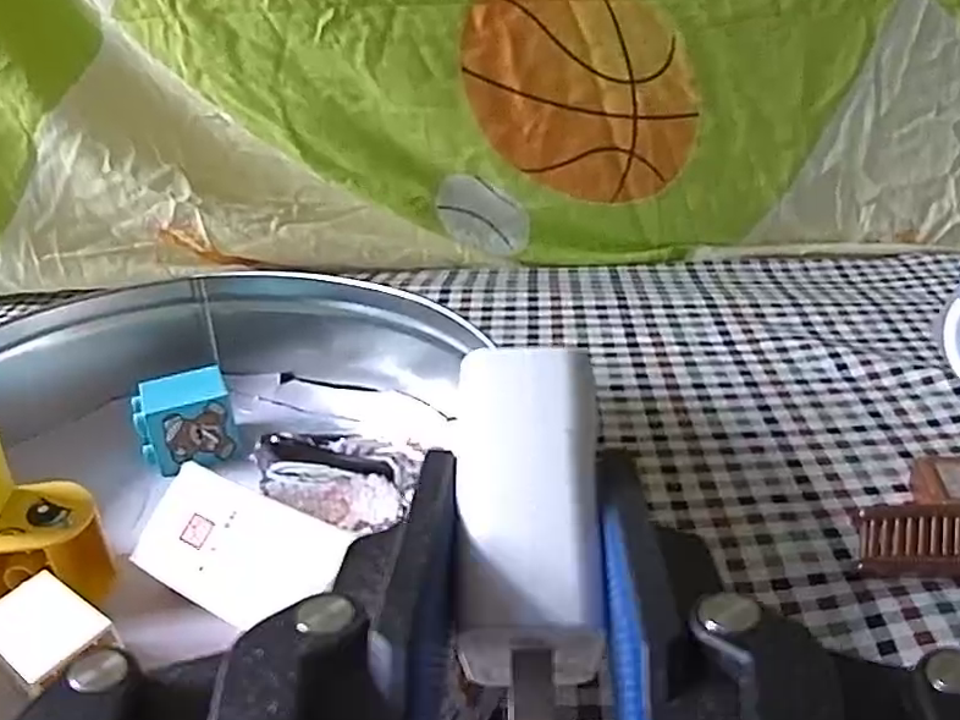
Q1. Would a finger opening of 40 mm be wide enough for the white plug-in charger block at (524,438)? Answer yes or no.
A1. yes

Q2. to bring the blue block at (185,421) to the white plug-in charger block at (524,438), closer to camera or farther from camera?
A2. closer

Q3. Relative to the white plug-in charger block at (524,438), is the blue block at (185,421) on the left or the right in the image?
A3. left

